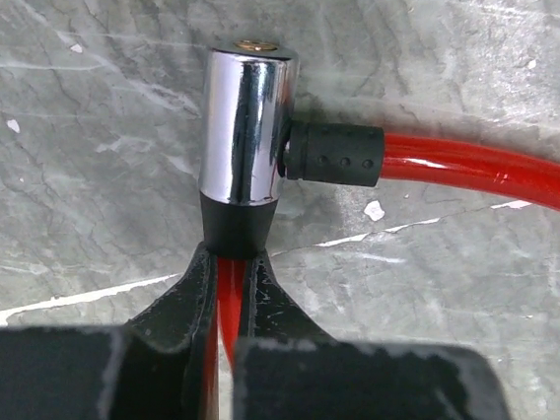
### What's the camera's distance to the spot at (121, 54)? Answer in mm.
123

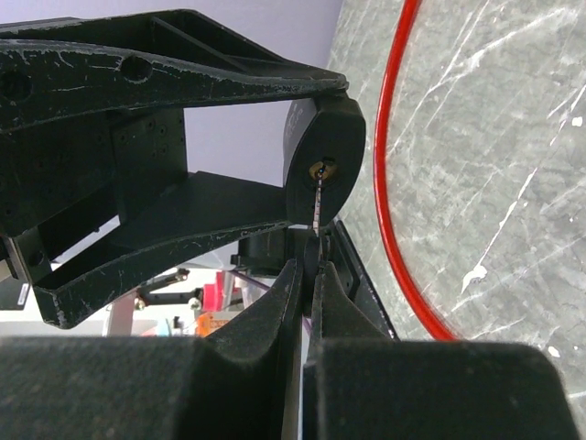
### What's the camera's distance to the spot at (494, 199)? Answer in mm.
289

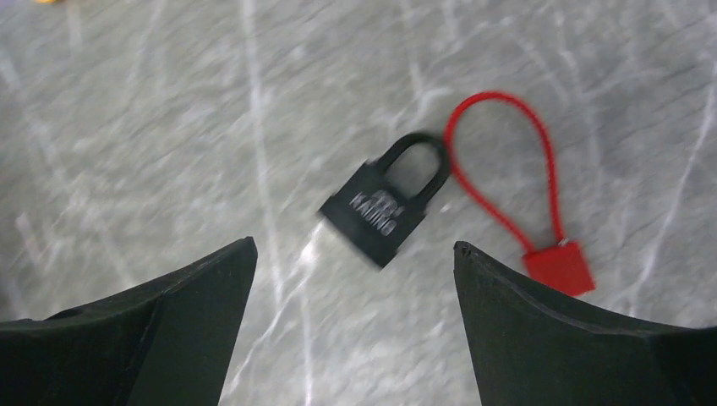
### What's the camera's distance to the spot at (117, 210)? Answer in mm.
294

